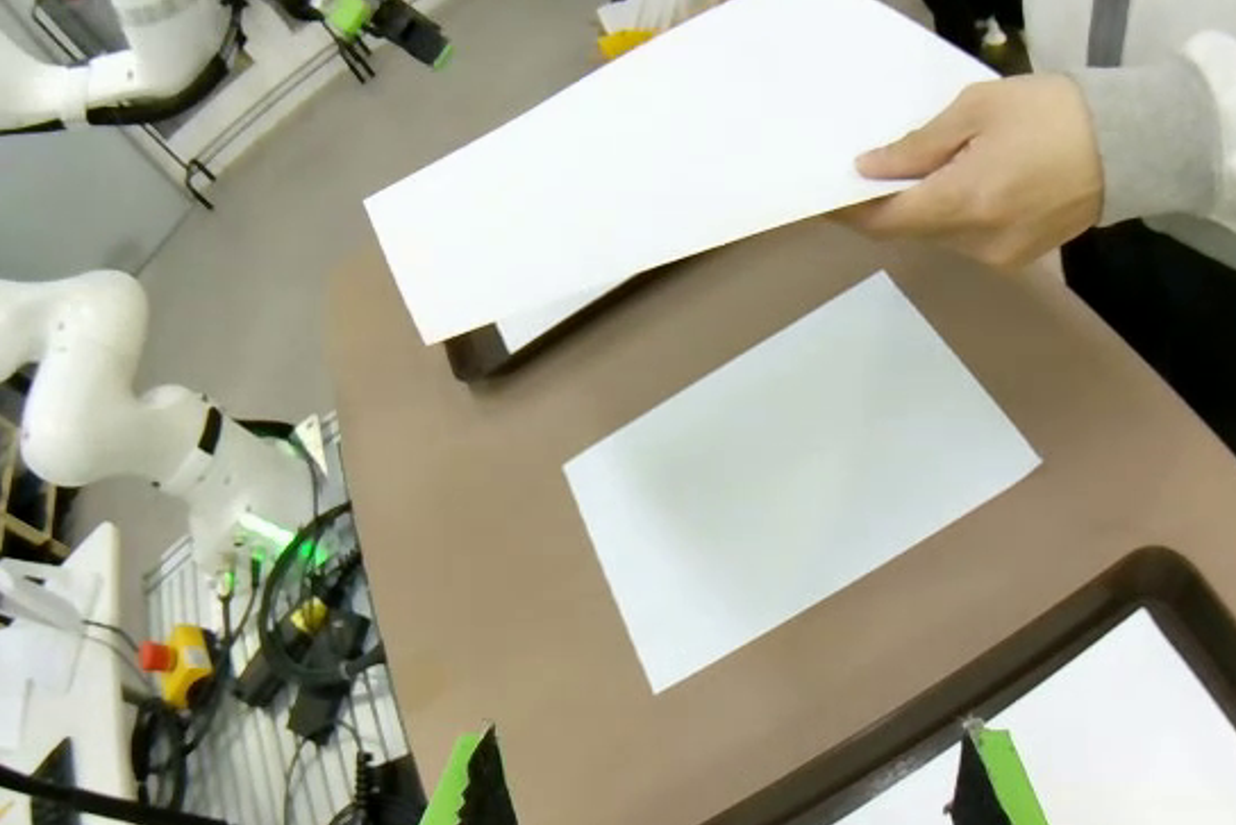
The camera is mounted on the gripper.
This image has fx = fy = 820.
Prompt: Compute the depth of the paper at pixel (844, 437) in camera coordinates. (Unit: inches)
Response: Depth: 22.2 in.

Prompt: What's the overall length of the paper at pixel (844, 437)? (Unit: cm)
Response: It's 29.6 cm long.

